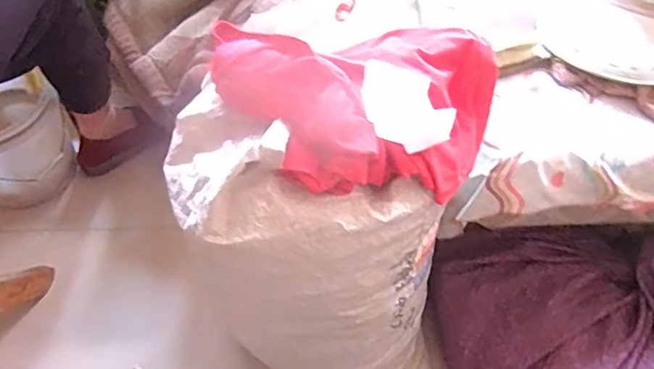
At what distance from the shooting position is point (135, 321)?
96.2 cm

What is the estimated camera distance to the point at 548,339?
780 mm

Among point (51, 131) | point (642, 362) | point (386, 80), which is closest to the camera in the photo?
point (386, 80)

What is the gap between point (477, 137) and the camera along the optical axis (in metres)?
0.62

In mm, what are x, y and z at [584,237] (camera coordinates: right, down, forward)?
(420, 86, 865)

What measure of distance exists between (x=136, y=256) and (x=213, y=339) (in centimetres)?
27.8

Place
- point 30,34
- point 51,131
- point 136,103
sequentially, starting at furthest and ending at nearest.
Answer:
point 136,103 > point 51,131 > point 30,34

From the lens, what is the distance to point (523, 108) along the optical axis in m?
0.75

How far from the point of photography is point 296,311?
2.210ft

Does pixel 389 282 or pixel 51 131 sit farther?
pixel 51 131

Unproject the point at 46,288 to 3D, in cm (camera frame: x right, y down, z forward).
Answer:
(-52.1, 19.3, 98.3)

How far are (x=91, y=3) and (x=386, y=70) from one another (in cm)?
104.2

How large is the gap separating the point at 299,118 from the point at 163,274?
62.5cm

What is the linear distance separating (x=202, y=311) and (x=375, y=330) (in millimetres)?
317

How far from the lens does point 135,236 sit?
3.568ft

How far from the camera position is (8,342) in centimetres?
92.3

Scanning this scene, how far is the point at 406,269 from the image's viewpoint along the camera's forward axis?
0.66 m

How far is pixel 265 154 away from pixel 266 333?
0.37m

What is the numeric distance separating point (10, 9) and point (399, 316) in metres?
0.69

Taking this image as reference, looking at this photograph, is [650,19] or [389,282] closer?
[389,282]

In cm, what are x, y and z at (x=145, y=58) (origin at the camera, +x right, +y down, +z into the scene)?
(-34.8, -24.1, 101.6)

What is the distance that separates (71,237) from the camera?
1077 mm

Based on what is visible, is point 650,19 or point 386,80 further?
point 650,19
